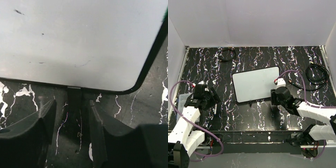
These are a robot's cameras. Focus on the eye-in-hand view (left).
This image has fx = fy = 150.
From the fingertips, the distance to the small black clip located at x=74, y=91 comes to 0.6 inches.
